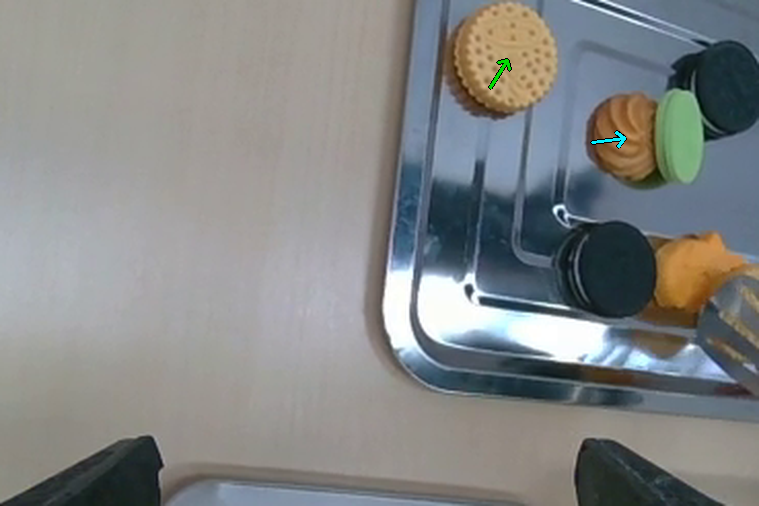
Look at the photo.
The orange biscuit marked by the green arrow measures 2.0 inches across.
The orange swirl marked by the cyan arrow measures 1.2 inches across.
